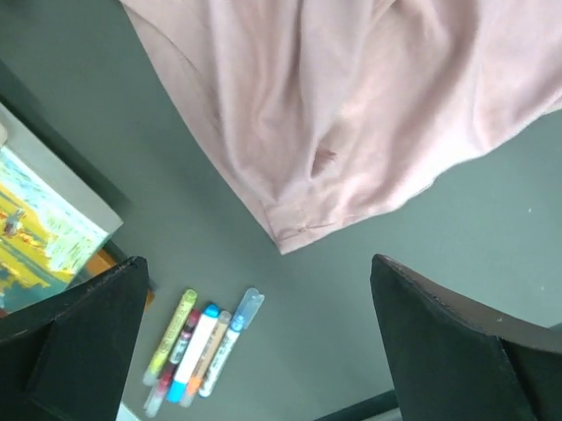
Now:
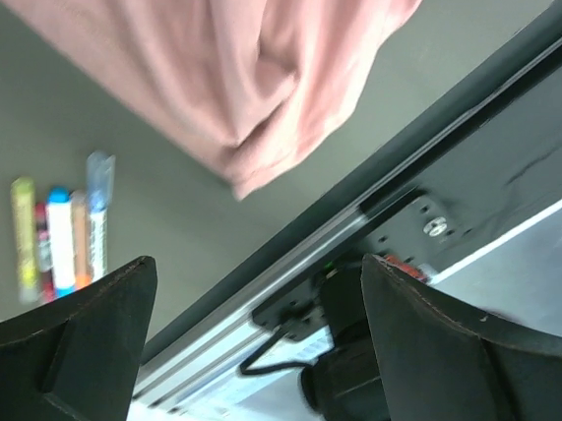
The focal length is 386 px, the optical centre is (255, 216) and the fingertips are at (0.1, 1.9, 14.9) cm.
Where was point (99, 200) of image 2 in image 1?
[241, 323]
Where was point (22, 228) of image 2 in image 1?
[176, 325]
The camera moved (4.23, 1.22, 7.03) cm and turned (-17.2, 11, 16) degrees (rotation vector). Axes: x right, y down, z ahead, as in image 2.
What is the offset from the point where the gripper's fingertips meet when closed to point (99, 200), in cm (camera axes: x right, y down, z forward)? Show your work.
In image 1: (241, 323)
Lens distortion: small
Corrected for the turn = (241, 323) rotated by (17.2, -11, -16) degrees = (182, 217)
Shift in x = 182 - 99 = 83 px
Pixels from centre = 182 - 255 = -73 px
Depth = (focal length * move right - pixels from centre * move ahead) / shift = (386 * 4.23 - (-73) * 7.03) / 83 = (1632.78 - (-513.19)) / 83 = 2145.97 / 83 = 25.9 cm
Right of the camera = (x - centre x) * depth / focal length = (99 - 255) * 25.9 / 386 = -10.5 cm
Down from the camera = (y - centre y) * depth / focal length = (200 - 216) * 25.9 / 386 = -1.1 cm
Offset = (right, down, depth) - fingertips = (-10.5, -1.1, 25.9) - (0.1, 1.9, 14.9) = (-10.6, -3.0, 11.0) cm
Between the fingers? no
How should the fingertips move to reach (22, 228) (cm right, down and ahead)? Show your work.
In image 1: (176, 325)
Lens distortion: small
Corrected for the turn = (176, 325) rotated by (17.2, -11, -16) degrees = (119, 238)
Shift in x = 119 - 22 = 97 px
Pixels from centre = 119 - 255 = -136 px
Depth = (focal length * move right - pixels from centre * move ahead) / shift = (386 * 4.23 - (-136) * 7.03) / 97 = (1632.78 - (-956.08)) / 97 = 2588.86 / 97 = 26.7 cm
Right of the camera ≈ -16.3 cm
Down from the camera ≈ 0.9 cm
Offset = (right, down, depth) - fingertips = (-16.3, 0.9, 26.7) - (0.1, 1.9, 14.9) = (-16.4, -1.0, 11.8) cm
Between the fingers? no
